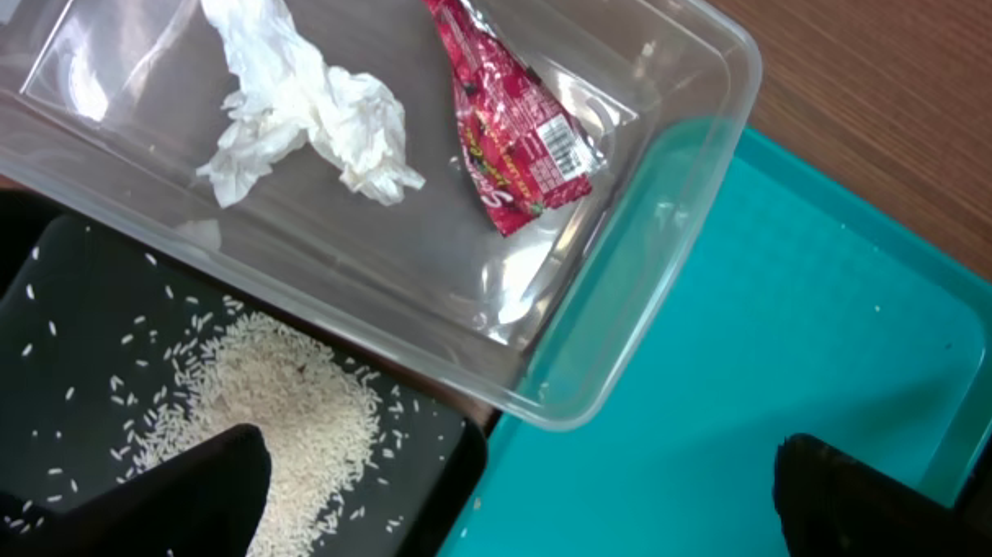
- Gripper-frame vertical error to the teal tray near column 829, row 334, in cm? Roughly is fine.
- 12 cm down
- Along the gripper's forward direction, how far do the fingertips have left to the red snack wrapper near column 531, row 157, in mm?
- about 211 mm
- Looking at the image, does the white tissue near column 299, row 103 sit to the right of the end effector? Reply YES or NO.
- NO
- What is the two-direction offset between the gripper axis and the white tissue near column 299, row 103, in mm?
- 103 mm left, 33 mm up
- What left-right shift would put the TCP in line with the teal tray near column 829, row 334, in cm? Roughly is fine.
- 20 cm right
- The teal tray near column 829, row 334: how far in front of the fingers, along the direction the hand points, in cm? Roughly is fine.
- about 23 cm
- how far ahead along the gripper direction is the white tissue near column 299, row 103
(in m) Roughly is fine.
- about 0.18 m
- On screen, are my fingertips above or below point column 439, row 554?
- above
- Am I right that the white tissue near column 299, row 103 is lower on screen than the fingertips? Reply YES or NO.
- NO
